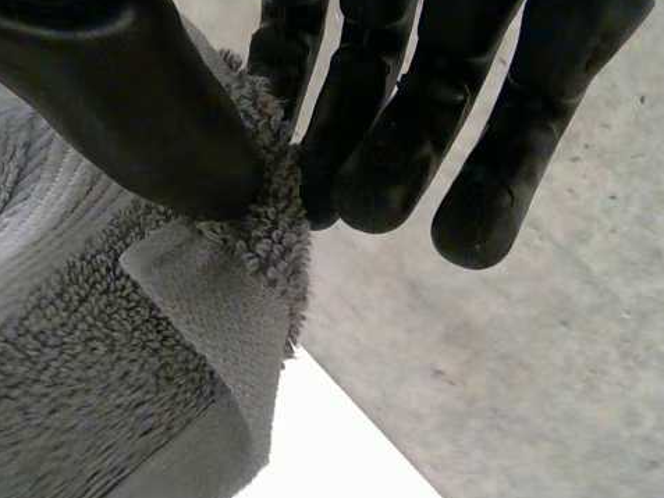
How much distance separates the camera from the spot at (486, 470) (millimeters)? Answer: 637 millimeters
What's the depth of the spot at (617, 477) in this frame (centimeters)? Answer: 59 centimeters
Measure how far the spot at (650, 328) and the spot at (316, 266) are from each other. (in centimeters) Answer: 36 centimeters
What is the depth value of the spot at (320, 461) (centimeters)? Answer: 56 centimeters
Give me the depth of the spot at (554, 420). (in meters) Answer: 0.60 meters
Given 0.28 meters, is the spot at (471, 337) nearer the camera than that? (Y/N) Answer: N
